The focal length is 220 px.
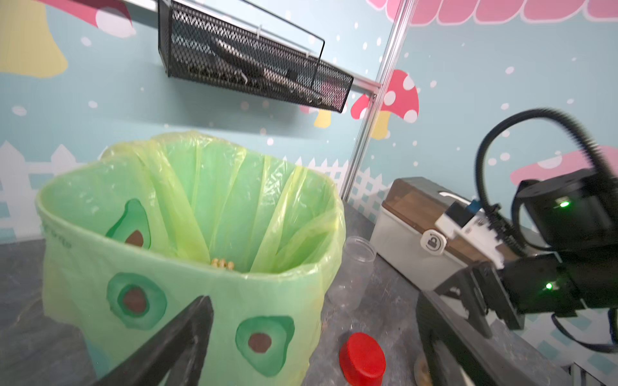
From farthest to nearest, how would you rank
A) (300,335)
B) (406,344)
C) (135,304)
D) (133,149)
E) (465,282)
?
(406,344), (465,282), (133,149), (300,335), (135,304)

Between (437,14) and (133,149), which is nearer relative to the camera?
(133,149)

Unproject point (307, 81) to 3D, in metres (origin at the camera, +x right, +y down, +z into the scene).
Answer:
(-0.010, -0.220, 0.480)

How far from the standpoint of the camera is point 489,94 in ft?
1.88

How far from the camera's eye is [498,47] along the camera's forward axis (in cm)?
55.5

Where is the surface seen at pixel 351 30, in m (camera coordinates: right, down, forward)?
(0.121, -0.450, 0.662)

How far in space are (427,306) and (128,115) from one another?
56.8 cm

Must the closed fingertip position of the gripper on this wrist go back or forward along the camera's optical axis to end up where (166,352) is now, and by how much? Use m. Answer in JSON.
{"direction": "back", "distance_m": 0.028}

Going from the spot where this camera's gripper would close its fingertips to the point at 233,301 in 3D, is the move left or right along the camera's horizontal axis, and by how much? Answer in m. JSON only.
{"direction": "left", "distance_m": 0.043}

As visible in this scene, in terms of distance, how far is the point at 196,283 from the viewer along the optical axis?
0.12 metres

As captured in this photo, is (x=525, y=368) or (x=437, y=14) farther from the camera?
(x=437, y=14)

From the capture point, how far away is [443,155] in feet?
2.17

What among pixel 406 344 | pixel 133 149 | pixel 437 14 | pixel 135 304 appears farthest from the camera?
pixel 437 14

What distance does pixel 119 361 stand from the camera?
0.15m

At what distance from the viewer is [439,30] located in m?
0.66

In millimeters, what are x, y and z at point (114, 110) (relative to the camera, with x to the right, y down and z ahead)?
(-382, -139, 415)

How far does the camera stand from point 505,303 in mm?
241

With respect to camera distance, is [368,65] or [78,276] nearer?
[78,276]

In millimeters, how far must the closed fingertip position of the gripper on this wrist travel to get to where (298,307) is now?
49

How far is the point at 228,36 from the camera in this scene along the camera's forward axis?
34.5 cm

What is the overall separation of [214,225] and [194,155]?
0.310 ft

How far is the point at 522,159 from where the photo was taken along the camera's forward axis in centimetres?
52.9

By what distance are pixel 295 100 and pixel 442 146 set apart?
19.25 inches

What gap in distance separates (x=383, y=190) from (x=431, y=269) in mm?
349

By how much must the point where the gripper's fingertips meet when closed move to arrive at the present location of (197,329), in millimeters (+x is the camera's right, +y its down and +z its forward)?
(-45, 2, -11)

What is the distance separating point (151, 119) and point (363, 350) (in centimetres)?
57.9

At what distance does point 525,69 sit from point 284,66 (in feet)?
1.89
